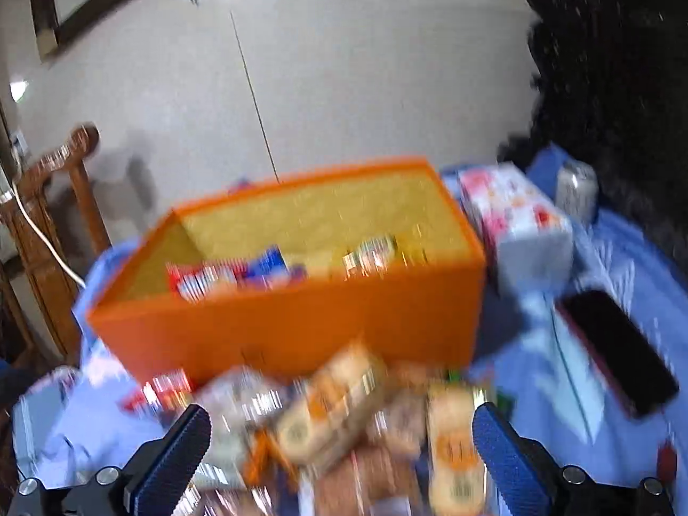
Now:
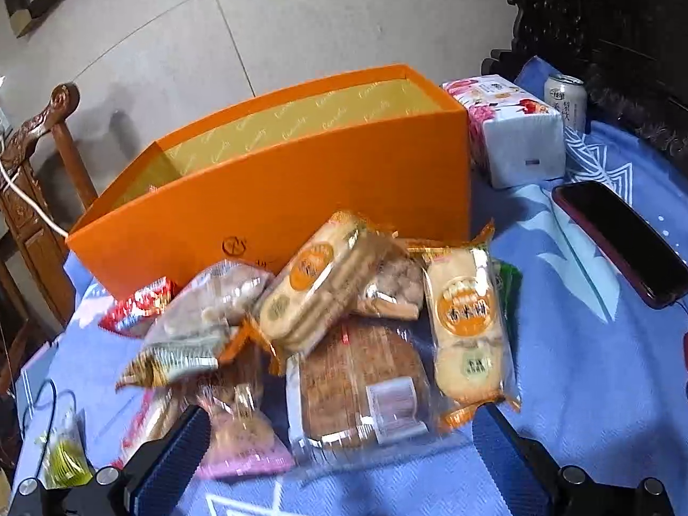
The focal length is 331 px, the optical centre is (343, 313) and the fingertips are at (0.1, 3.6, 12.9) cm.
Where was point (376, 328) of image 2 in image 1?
[381, 451]
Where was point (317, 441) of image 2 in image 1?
out of view
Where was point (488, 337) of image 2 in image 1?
[476, 470]
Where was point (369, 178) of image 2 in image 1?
[385, 314]
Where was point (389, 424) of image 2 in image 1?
out of view
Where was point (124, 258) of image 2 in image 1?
[142, 344]
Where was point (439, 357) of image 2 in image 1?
[433, 482]
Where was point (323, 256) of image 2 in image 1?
[339, 393]
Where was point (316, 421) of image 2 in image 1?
out of view
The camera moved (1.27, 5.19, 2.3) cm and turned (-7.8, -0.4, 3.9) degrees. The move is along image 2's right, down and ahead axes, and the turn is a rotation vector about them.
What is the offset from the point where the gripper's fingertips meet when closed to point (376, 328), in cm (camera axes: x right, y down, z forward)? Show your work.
Match in image 1: (381, 451)
Lens distortion: too large to triangulate
Depth by eye ≈ 18.9 cm
Right of the camera = (x − centre x) × depth / focal length = (376 − 343) × 18.9 / 331 = 1.9 cm
Down from the camera = (y − centre y) × depth / focal length = (328 − 313) × 18.9 / 331 = 0.9 cm
Offset = (right, down, depth) − fingertips = (1.9, 0.9, 18.9) − (0.1, 3.6, 12.9) = (1.8, -2.7, 6.0) cm
Would closing now pinch that exact spot? no
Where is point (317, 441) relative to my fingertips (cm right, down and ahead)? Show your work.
Match in image 1: out of view, so can't triangulate
Depth by eye ≈ 15.4 cm
Right of the camera ≈ -1.3 cm
Down from the camera ≈ 6.3 cm
Offset = (right, down, depth) − fingertips = (-1.3, 6.3, 15.4) − (0.1, 3.6, 12.9) = (-1.4, 2.7, 2.5) cm
Would closing now pinch that exact spot? no
